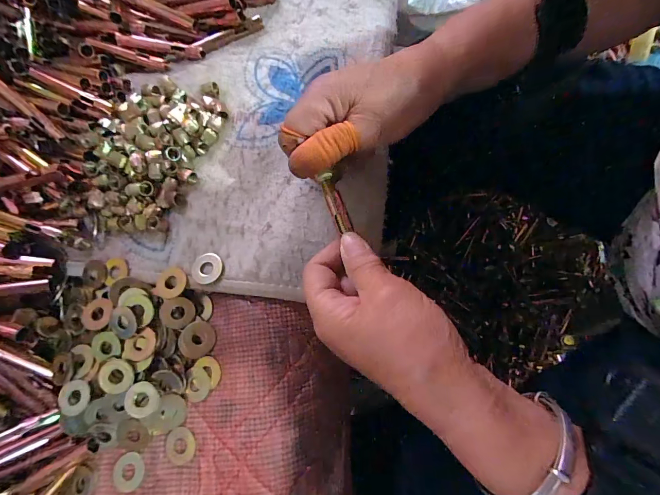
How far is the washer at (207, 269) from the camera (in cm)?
25.5
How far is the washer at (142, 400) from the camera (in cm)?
23.9
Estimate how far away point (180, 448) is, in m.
0.236
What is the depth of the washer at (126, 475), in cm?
23.9
